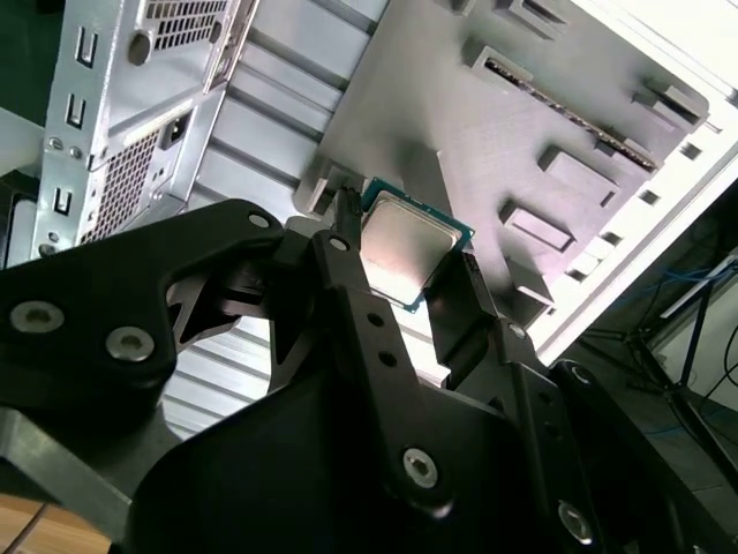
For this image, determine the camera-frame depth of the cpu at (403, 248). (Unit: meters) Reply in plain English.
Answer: Looking through the camera, the cpu at (403, 248) is about 0.149 m away.
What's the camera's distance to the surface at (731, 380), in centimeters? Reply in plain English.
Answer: Looking through the camera, the surface at (731, 380) is about 137.3 cm away.
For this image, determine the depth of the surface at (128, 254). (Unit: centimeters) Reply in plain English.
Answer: The distance from the camera to the surface at (128, 254) is 8.0 cm.
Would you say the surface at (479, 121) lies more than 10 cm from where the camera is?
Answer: Yep
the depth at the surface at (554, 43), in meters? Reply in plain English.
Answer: The distance between the lens and the surface at (554, 43) is 0.283 m.
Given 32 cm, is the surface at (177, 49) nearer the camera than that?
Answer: Yep
